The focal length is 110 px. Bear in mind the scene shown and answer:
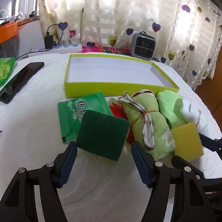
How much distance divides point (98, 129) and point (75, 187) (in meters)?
0.077

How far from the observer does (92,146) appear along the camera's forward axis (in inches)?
4.26

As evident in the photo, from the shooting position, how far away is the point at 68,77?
0.214 metres

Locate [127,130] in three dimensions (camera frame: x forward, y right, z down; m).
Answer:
(0.114, 0.019, 0.021)

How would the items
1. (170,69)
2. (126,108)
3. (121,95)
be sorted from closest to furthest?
(126,108)
(121,95)
(170,69)

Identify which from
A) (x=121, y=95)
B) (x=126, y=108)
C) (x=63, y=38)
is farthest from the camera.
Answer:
(x=63, y=38)

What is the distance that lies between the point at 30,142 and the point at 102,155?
0.110 m

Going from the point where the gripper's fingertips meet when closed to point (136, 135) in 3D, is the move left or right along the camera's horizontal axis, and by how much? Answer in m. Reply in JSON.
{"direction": "right", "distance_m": 0.043}

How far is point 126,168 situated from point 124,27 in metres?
0.594

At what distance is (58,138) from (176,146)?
0.174 m

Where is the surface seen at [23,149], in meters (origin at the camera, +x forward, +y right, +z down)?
(0.106, -0.125, 0.054)

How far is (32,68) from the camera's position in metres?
0.219

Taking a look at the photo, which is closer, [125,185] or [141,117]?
[125,185]

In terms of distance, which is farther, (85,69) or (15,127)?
(85,69)

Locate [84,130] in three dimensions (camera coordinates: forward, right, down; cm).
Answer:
(10.9, -2.9, 2.1)

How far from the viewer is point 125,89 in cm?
19.8

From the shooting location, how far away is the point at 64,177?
0.067m

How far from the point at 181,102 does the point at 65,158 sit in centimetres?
21.1

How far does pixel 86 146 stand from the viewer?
10.8cm

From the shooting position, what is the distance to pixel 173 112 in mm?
171

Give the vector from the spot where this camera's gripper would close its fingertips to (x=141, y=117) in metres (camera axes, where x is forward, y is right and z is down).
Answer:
(0.010, 0.051, -0.033)

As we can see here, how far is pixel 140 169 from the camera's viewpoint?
0.270ft

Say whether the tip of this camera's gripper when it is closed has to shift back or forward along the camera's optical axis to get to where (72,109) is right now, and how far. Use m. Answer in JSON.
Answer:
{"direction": "forward", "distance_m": 0.032}

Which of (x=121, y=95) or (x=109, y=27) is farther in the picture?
(x=109, y=27)

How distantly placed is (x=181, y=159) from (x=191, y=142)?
1.73 inches

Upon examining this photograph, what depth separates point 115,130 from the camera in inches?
4.39

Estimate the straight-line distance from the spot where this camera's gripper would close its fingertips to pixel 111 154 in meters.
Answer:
0.022
